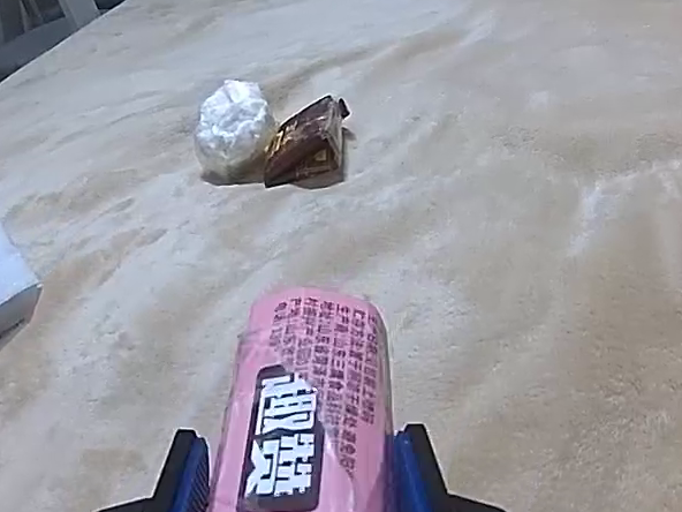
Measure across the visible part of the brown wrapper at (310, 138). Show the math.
True span ≈ 4.8 cm
Endpoints: (268, 148), (344, 131)
Apparent span = √((344 - 268)² + (148 - 131)²) = 78 px
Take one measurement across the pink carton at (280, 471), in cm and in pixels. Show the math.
True span ≈ 2.7 cm
Endpoints: (213, 471), (386, 471)
Apparent span = 386 - 213 = 173 px
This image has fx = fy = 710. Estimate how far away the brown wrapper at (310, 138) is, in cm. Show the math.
Distance = focal length · true span / apparent span = 710 · 4.8 / 78 = 43.7 cm
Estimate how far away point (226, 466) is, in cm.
10.8
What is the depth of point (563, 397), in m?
0.245
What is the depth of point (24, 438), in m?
0.317
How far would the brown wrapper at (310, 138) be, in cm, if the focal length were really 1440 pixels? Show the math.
Distance = focal length · true span / apparent span = 1440 · 4.8 / 78 = 88.6 cm
